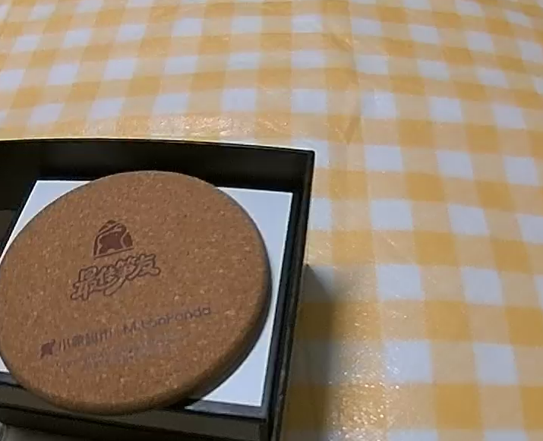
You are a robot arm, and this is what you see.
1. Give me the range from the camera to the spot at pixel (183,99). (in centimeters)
32.2 cm.
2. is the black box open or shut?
it's open
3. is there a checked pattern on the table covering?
yes, there is
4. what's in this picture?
a round brown cork coaster with printed writing sits on a black box with a white inside, on a yellow and white checked tablecloth.
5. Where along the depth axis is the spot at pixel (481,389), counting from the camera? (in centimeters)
21.4 cm.
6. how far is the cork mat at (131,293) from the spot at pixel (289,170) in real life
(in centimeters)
7.6 cm.
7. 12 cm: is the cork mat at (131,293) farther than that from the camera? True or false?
True.
